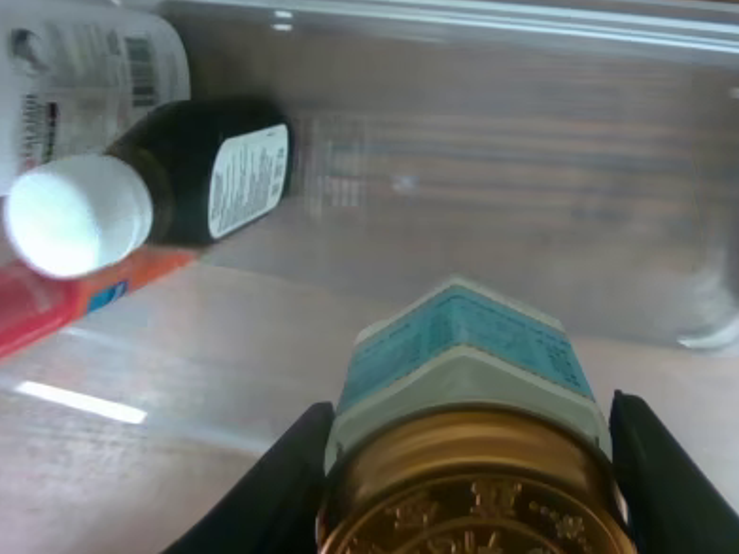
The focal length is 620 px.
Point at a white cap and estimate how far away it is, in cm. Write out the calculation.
Position in the image: (78, 205)
Endpoints: (60, 161), (96, 269)
Span in the image = √((96 − 60)² + (269 − 161)²) = 114 px
Actual span ≈ 2.9 cm
Depth = focal length × actual span / span in the image = 620 × 2.9 / 114 = 15.8 cm
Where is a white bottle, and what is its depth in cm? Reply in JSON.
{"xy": [10, 80], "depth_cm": 17.7}
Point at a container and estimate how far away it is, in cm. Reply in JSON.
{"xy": [734, 178], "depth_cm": 22.8}
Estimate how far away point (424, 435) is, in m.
0.07
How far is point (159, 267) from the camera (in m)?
0.25
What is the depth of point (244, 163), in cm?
21.5
